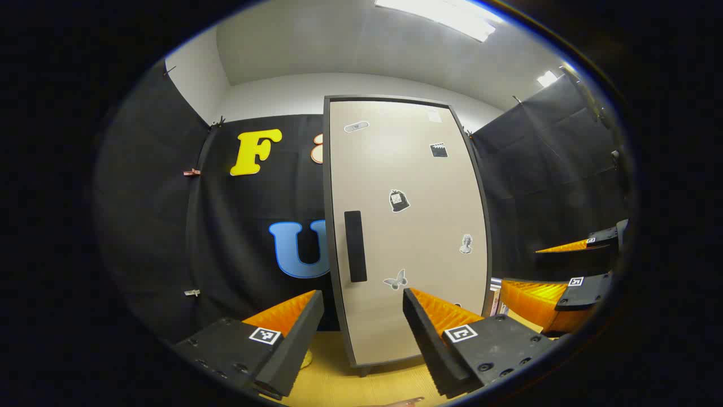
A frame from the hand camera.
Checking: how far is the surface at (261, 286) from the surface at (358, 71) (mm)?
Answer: 1876
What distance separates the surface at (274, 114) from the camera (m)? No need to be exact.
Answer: 0.87
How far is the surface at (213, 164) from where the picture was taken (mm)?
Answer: 685
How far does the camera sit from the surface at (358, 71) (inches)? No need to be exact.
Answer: 45
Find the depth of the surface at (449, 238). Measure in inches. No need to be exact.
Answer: 14
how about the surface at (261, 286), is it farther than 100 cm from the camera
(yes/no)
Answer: no
